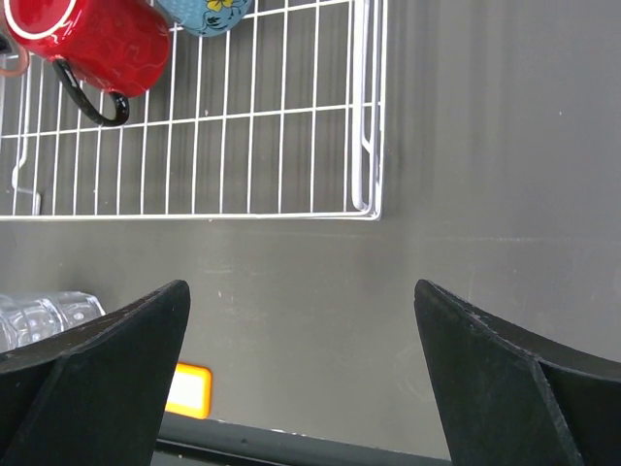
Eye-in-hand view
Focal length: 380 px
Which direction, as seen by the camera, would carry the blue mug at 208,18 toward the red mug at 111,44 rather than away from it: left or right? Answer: Left.
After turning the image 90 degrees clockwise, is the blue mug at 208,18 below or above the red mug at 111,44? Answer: Below.
